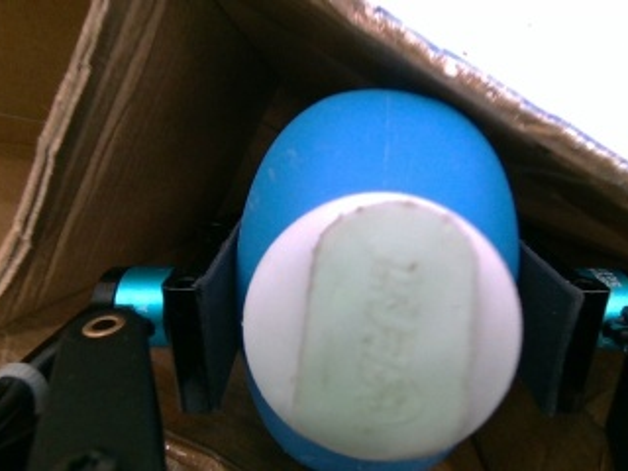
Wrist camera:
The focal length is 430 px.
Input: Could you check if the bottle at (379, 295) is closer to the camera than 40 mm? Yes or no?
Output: No.
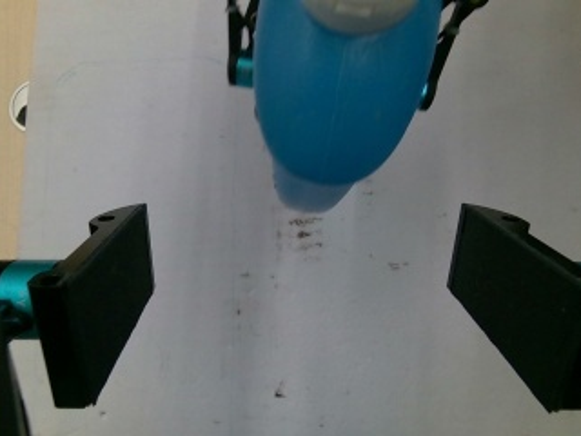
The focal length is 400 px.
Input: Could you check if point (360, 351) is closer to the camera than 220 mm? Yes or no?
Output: No.
